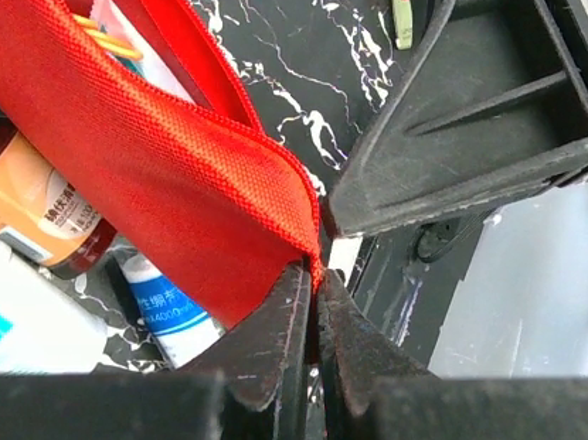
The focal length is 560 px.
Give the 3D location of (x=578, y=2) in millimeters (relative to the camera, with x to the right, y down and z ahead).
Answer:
(83, -64, 156)

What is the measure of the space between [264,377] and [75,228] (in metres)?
0.188

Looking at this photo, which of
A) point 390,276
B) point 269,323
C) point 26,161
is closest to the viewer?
point 269,323

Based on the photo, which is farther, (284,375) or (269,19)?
(269,19)

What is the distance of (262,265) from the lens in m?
0.142

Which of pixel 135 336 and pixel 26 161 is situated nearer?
pixel 26 161

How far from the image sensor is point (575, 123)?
0.158m

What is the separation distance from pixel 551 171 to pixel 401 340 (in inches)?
12.67

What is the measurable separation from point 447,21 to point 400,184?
54mm

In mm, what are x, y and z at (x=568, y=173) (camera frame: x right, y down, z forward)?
(87, -15, 171)

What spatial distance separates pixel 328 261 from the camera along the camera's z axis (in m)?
0.403

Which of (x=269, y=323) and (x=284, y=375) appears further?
(x=269, y=323)

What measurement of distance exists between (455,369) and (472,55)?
1.347 ft

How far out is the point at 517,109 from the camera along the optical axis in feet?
0.541

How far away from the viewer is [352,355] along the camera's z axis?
0.085 metres

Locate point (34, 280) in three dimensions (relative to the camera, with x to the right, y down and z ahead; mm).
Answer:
(-110, 26, 241)

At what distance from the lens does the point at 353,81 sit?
41.0 cm

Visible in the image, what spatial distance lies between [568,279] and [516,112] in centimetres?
59.9

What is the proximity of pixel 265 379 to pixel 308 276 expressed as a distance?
57 mm

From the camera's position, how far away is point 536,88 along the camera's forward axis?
0.159m

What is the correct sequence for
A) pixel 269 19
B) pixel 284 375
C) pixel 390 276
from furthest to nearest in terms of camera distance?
pixel 390 276
pixel 269 19
pixel 284 375

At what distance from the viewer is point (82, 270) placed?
0.253 m

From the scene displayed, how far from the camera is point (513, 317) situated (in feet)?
1.939
